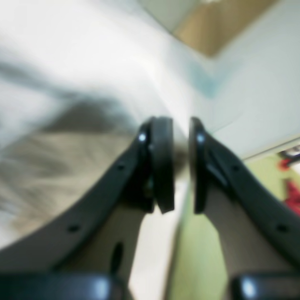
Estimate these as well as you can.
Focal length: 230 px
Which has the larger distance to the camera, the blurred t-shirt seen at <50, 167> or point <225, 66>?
Point <225, 66>
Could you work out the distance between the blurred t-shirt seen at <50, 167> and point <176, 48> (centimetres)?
44.7 cm
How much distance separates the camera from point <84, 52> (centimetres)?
42.2 cm
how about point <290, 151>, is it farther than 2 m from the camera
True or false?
False
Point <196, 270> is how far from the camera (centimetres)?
37.3 cm
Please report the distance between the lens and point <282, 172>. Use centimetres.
66.6 cm
